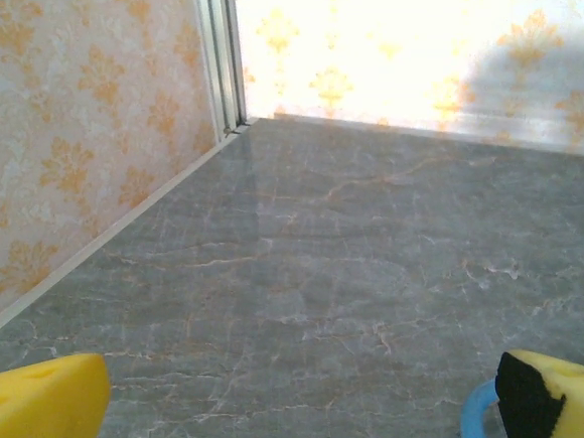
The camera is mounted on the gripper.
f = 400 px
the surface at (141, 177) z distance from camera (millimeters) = 447
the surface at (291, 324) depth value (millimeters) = 239
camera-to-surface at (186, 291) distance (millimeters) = 266
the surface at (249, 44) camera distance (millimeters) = 526
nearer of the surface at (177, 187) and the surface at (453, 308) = surface at (453, 308)
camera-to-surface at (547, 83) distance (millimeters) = 420
